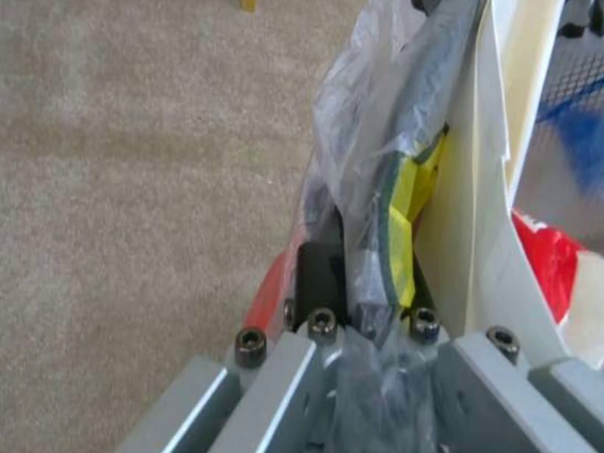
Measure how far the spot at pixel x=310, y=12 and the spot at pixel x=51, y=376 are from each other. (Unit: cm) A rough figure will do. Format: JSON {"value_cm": 69}
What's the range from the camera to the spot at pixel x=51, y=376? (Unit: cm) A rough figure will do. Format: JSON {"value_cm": 37}
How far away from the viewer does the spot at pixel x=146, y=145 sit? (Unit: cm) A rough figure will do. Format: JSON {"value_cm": 51}
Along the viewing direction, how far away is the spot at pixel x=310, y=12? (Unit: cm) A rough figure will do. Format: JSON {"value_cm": 80}
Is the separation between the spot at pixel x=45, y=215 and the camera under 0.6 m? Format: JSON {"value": true}
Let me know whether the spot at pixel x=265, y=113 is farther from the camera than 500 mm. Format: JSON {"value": true}
